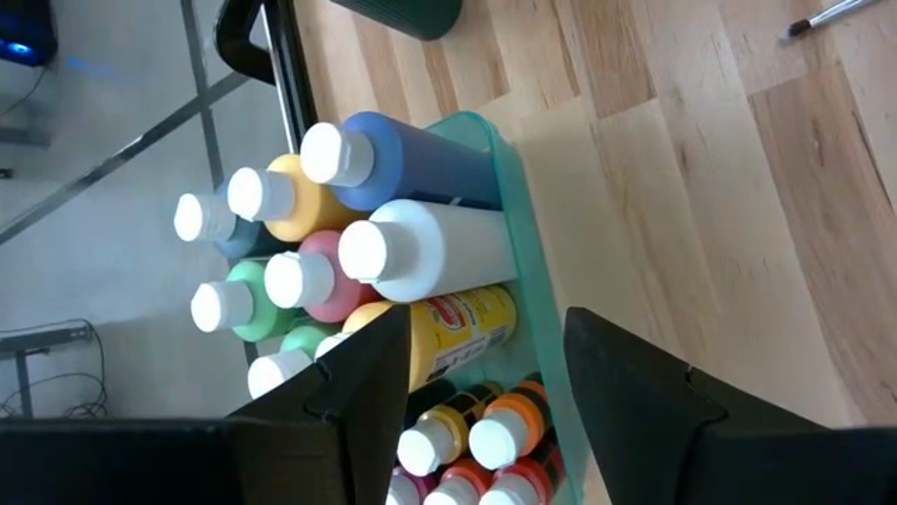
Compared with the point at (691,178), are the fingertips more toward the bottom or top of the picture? bottom
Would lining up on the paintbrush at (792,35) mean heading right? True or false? true
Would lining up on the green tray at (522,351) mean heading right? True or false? true
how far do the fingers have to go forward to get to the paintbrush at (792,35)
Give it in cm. about 18.1 centimetres
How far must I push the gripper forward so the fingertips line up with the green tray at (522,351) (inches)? about 7.6 inches
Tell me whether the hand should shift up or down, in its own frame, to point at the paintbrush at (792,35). up
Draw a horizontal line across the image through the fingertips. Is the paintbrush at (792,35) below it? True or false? false
